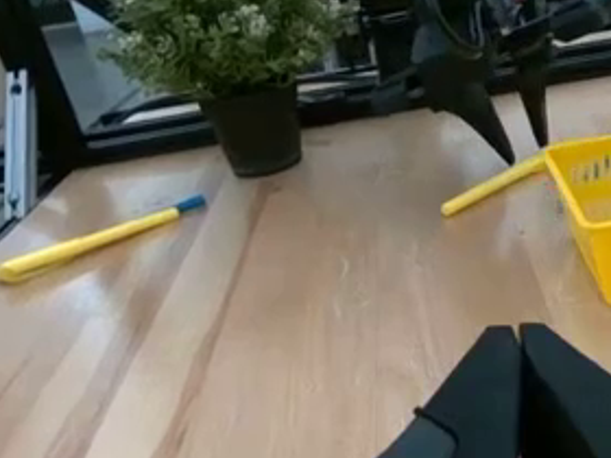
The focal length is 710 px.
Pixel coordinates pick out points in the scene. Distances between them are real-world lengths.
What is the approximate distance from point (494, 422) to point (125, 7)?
56.1 cm

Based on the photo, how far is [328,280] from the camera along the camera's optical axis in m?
0.449

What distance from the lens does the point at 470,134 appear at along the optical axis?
0.619 metres

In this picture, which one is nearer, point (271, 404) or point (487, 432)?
point (487, 432)

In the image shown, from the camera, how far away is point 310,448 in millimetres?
319

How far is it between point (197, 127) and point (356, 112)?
16.6 cm

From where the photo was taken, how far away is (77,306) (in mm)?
500

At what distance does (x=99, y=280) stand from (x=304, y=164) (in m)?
0.206

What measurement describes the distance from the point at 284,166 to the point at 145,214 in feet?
0.407

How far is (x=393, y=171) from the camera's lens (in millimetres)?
587

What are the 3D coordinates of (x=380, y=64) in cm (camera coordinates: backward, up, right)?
(-71.5, 16.8, 7.8)

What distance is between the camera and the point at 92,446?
0.363 meters

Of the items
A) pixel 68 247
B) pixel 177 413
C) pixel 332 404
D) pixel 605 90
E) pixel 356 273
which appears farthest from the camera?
pixel 605 90

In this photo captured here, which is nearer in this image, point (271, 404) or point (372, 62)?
point (271, 404)

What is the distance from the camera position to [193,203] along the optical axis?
24.08 inches

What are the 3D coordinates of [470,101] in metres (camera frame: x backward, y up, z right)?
(-0.515, 0.096, 0.124)

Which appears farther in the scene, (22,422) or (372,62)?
(372,62)

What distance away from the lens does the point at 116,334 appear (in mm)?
454

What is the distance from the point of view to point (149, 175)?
71.8 cm

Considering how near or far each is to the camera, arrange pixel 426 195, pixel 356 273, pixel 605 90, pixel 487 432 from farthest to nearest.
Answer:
1. pixel 605 90
2. pixel 426 195
3. pixel 356 273
4. pixel 487 432

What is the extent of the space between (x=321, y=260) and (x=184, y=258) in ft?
0.364

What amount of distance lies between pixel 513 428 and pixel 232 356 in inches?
13.40

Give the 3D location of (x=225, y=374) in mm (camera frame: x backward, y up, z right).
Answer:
(-386, -77, -40)
